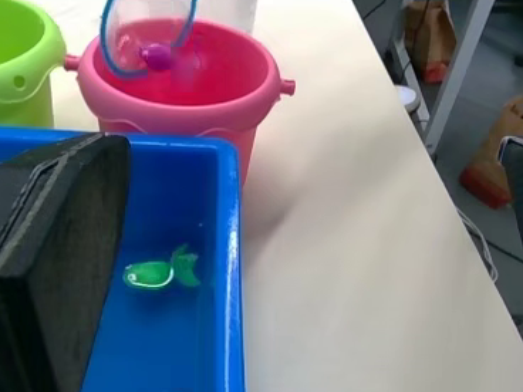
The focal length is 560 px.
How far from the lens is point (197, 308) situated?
0.838 feet

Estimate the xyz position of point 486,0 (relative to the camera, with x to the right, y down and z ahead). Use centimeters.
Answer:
(51.7, -44.8, 124.4)

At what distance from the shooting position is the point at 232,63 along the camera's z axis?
31.2 cm

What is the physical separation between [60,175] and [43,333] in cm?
2.0

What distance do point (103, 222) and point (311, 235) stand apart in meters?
0.244

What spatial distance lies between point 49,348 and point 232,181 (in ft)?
0.569

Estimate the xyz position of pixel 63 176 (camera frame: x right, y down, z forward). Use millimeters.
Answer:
(-25, -2, 70)

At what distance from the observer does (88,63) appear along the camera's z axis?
0.278 metres

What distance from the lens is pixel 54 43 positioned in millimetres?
287

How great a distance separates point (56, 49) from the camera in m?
0.287

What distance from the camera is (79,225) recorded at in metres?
0.071

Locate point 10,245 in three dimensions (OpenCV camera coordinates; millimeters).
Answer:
(-26, 5, 59)

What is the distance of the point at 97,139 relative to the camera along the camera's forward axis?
8.2cm

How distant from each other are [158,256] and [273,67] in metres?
0.112

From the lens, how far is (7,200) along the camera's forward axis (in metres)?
0.065

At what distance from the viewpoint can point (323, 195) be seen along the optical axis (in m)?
0.350
